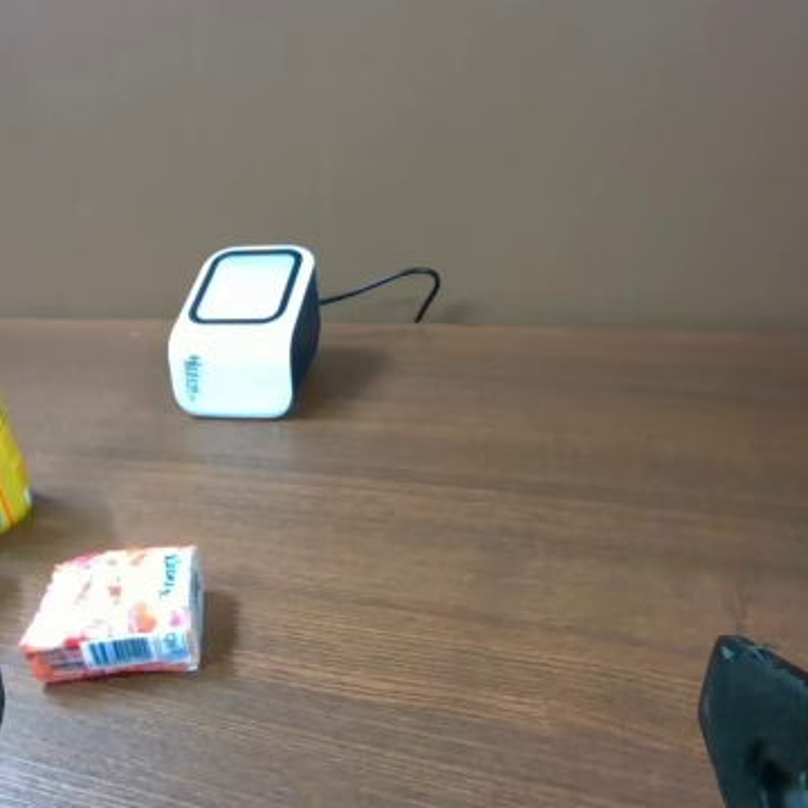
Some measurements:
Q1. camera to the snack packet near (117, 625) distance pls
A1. about 309 mm

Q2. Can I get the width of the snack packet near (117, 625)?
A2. about 71 mm

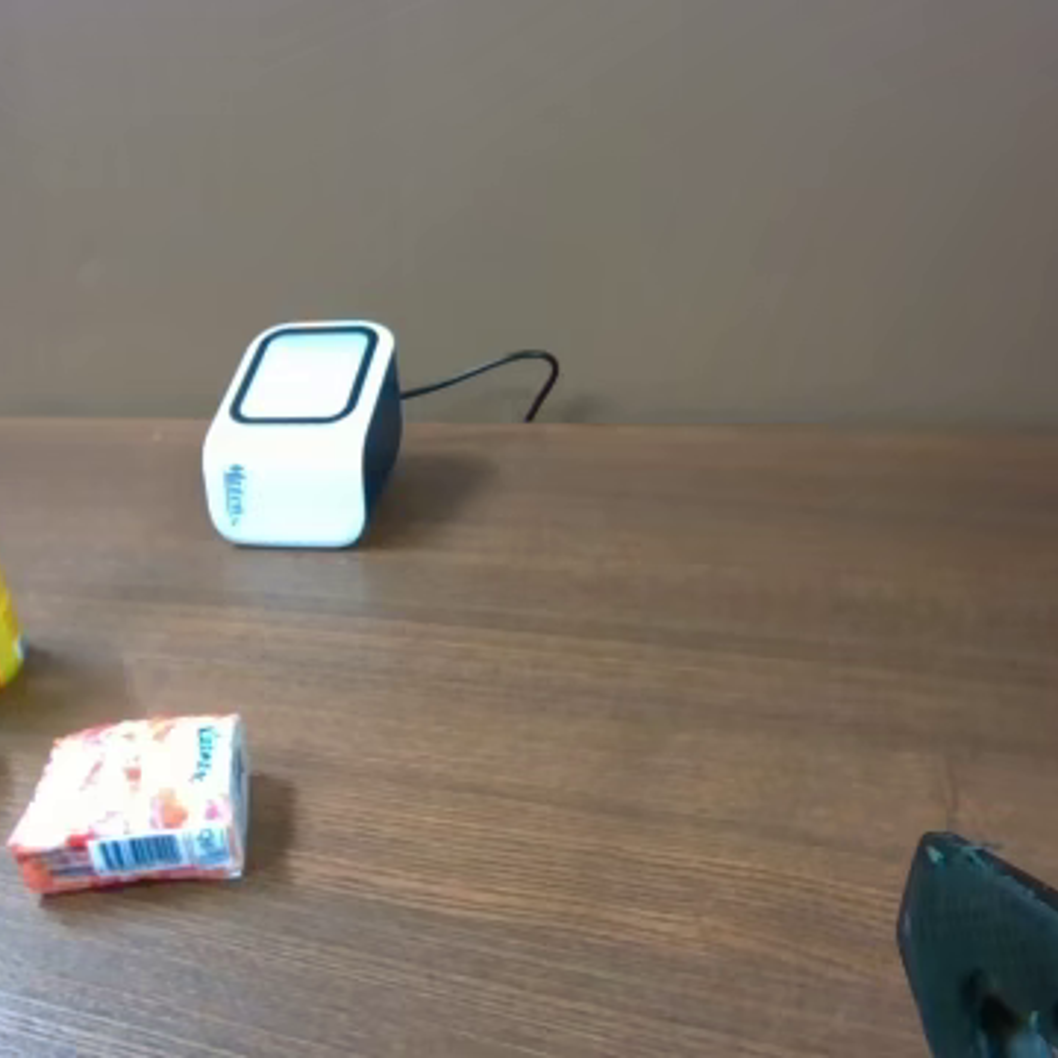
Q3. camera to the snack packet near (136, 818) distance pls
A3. about 309 mm

